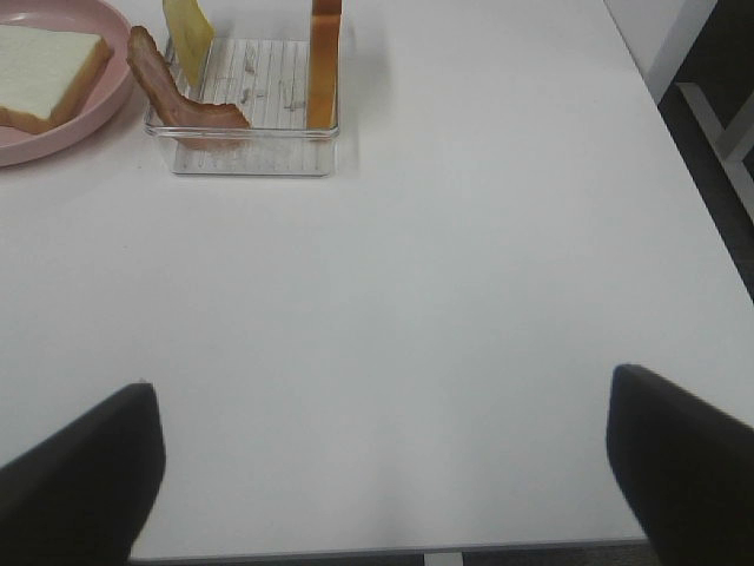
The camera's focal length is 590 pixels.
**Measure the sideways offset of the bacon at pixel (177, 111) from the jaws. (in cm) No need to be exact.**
Left 14 cm.

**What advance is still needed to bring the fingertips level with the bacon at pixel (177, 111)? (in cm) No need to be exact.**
34 cm.

